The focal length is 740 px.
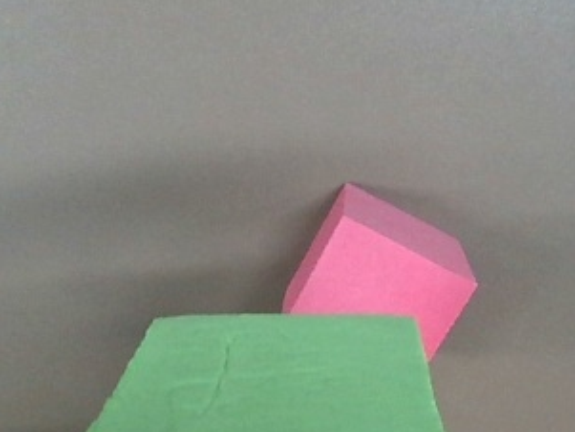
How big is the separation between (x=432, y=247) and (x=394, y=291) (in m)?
0.030

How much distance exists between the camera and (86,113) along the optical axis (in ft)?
1.120

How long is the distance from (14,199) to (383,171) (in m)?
0.173

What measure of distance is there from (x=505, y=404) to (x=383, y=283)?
11.7 cm

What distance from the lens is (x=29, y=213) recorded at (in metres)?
0.356

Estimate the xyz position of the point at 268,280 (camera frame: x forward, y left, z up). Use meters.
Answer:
(0.351, 0.009, -0.030)

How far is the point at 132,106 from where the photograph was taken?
1.109 ft

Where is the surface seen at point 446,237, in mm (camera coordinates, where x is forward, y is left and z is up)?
(328, -71, -10)

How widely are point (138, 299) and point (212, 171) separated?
7.3 centimetres

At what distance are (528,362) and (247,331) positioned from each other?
22.8cm

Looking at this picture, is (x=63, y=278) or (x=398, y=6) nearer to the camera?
(x=398, y=6)

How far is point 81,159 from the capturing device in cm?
34.7

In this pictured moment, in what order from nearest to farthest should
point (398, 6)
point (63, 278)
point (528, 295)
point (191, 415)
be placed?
point (191, 415), point (398, 6), point (528, 295), point (63, 278)

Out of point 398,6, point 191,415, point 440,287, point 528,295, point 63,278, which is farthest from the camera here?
point 63,278

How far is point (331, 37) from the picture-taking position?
322mm

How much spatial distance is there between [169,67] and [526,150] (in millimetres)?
164

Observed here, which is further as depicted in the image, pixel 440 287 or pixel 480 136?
pixel 480 136

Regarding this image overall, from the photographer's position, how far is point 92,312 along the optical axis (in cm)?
36.4

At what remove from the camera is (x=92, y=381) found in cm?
37.3

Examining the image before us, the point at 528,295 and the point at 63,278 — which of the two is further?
the point at 63,278

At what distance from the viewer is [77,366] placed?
1.220 feet

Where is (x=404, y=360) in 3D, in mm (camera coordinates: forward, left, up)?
(145, -23, -28)

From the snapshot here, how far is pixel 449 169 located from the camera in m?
0.330
